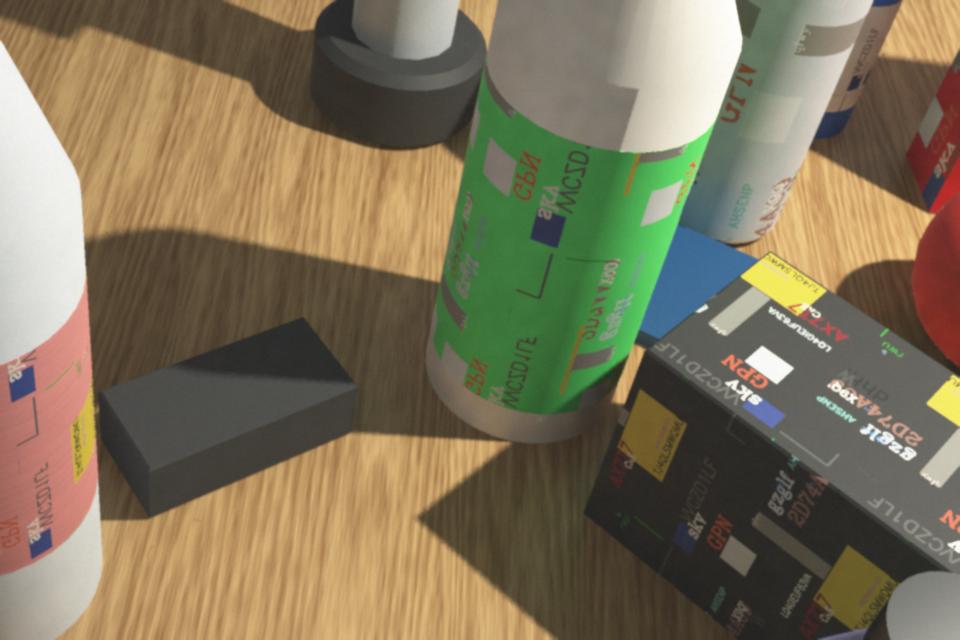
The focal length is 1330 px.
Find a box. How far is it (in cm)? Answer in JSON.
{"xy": [225, 414], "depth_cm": 39.4}
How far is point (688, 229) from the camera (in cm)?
51.9
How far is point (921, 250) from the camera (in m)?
0.483
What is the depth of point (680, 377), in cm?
36.2
